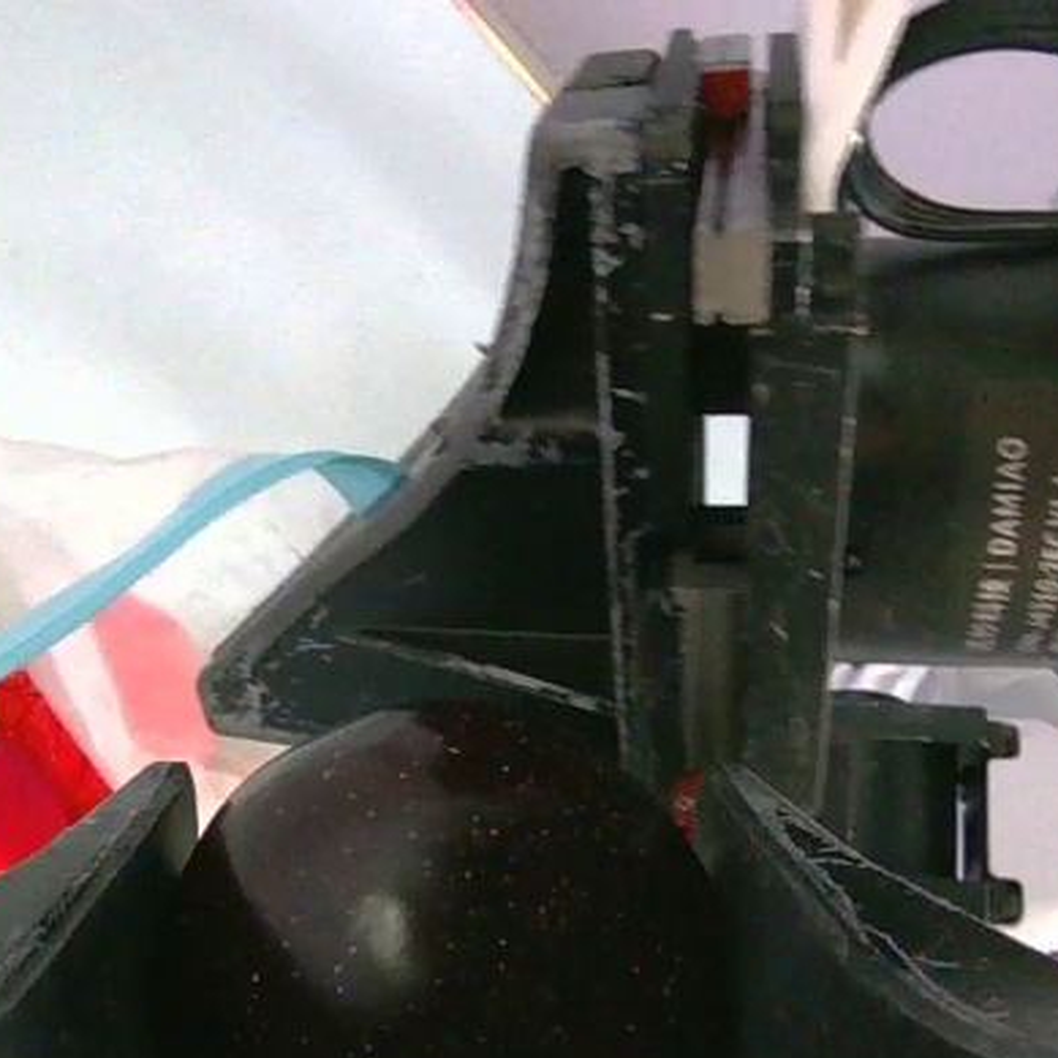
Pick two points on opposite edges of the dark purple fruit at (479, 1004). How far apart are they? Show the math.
Physical size: about 5.5 cm
Edges: (159, 1004), (724, 1004)
Apparent size = 724 - 159 = 565 px
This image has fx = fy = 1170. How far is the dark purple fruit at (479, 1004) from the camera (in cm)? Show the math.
Depth = focal length * physical size / apparent size = 1170 * 5.5 / 565 = 11.4 cm
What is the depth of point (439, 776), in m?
0.12
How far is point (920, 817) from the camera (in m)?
0.33
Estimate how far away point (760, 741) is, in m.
0.14
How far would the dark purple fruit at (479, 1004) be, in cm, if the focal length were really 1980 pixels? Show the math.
Depth = focal length * physical size / apparent size = 1980 * 5.5 / 565 = 19.3 cm
